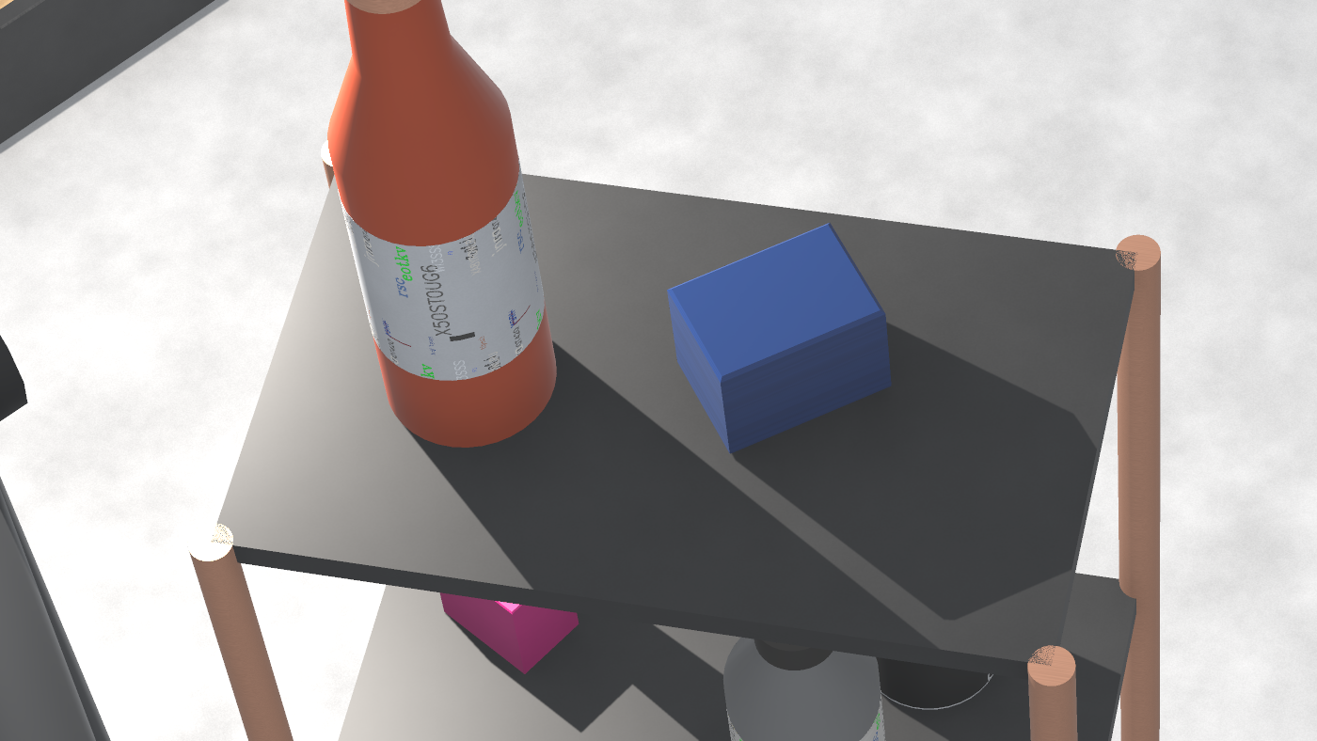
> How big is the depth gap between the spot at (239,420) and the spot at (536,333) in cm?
84 cm
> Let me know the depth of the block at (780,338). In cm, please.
153 cm
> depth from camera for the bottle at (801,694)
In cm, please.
161 cm
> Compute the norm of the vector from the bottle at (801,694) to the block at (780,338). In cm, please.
15 cm
